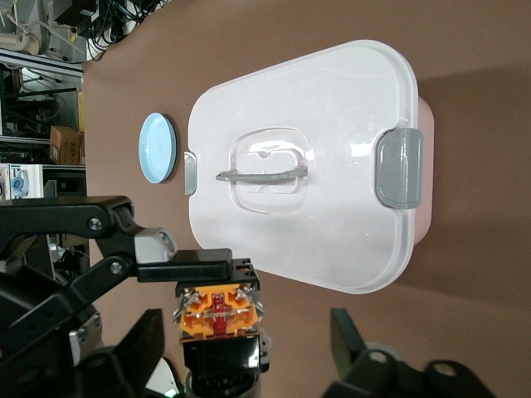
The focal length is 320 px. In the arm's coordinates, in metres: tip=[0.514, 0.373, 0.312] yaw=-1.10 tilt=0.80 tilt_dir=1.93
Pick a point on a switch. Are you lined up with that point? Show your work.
Switch: pixel (216, 312)
Going straight down, the gripper lands at: (246, 317)
Offset right in the picture ≈ -0.011 m
Offset up in the picture ≈ 0.002 m
Picture right, in the arm's axes = (cos(yaw), sin(yaw)) = (cos(-1.10), sin(-1.10)) = (0.454, -0.891)
Picture up, in the arm's axes = (-sin(yaw), cos(yaw)) = (0.891, 0.454)
Move = offset right × picture right + offset up × picture up = -0.011 × (0.454, -0.891) + 0.002 × (0.891, 0.454) = (-0.003, 0.011) m
New position = tip + move = (0.514, 0.373) + (-0.003, 0.011) = (0.511, 0.384) m
Length of the move = √((-0.003)² + 0.011²) = 0.011 m
Lined up (within 0.02 m)? 0.011 < 0.02, so yes
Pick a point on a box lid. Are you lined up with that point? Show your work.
Box lid: pixel (332, 125)
Going straight down, the gripper lands at: (246, 317)
Offset right in the picture ≈ -0.052 m, ignoring height (the point only appears right of the landing spot because of the viewpoint)
Offset up in the picture ≈ 0.124 m
Picture right, in the arm's axes = (cos(yaw), sin(yaw)) = (cos(-1.10), sin(-1.10)) = (0.454, -0.891)
Picture up, in the arm's axes = (-sin(yaw), cos(yaw)) = (0.891, 0.454)
Move = offset right × picture right + offset up × picture up = -0.052 × (0.454, -0.891) + 0.124 × (0.891, 0.454) = (0.087, 0.103) m
New position = tip + move = (0.514, 0.373) + (0.087, 0.103) = (0.601, 0.476) m
Length of the move = √(0.087² + 0.103²) = 0.135 m
Lined up (within 0.02 m)? 0.135 ≥ 0.02, so no
